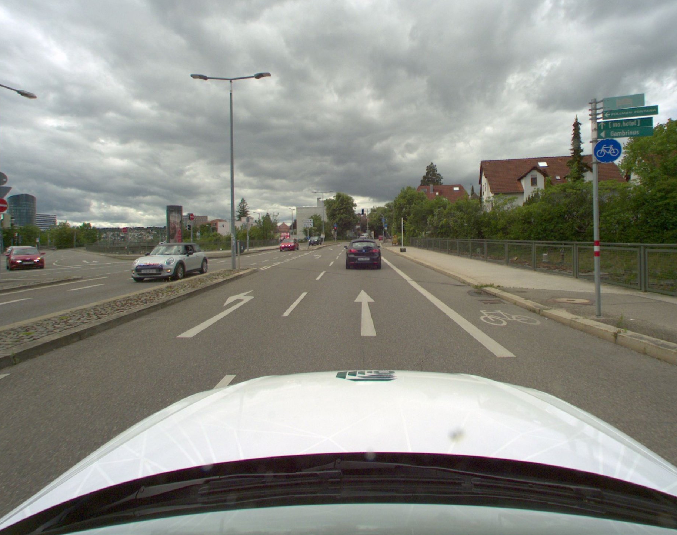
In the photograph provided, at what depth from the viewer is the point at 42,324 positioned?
627 centimetres

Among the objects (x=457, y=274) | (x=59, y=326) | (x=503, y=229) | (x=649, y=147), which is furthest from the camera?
(x=503, y=229)

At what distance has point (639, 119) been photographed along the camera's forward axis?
5.51m

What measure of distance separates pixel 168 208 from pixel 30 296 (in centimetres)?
2615

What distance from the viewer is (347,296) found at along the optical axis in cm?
927

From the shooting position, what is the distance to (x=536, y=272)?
39.5ft

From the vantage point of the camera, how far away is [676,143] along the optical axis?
2568cm

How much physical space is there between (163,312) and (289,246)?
34649 millimetres

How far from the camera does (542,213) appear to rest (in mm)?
31718

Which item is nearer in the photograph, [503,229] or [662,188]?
[662,188]

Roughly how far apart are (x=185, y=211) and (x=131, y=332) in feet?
92.6

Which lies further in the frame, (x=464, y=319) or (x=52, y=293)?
(x=52, y=293)

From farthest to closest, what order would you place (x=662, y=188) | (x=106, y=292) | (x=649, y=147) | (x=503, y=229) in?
1. (x=503, y=229)
2. (x=649, y=147)
3. (x=662, y=188)
4. (x=106, y=292)

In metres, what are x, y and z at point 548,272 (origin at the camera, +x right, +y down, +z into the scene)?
(7.15, 0.18, 11.82)

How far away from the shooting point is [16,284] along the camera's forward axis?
588 inches

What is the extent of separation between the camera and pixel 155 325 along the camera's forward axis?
22.1 ft

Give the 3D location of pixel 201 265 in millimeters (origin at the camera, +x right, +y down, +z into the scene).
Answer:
(-6022, -159, 16404)

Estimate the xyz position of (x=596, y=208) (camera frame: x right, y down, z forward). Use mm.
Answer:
(22791, -5165, 30006)

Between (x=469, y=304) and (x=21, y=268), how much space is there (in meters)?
28.8

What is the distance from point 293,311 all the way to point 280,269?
959 cm

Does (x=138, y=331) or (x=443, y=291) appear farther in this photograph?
(x=443, y=291)

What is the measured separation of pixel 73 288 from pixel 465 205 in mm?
34620

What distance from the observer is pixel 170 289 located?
9764 mm
